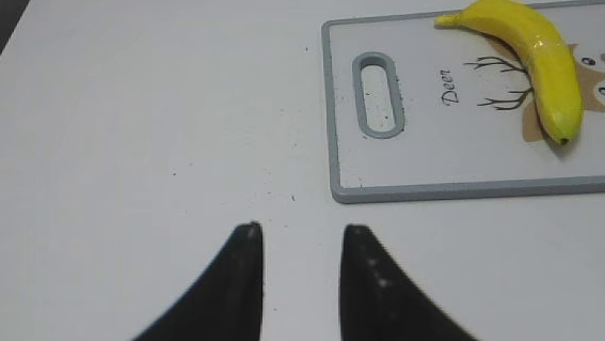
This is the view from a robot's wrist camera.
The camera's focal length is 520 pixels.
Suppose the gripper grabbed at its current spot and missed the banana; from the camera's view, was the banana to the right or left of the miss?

Right

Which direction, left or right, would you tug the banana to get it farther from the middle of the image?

Right

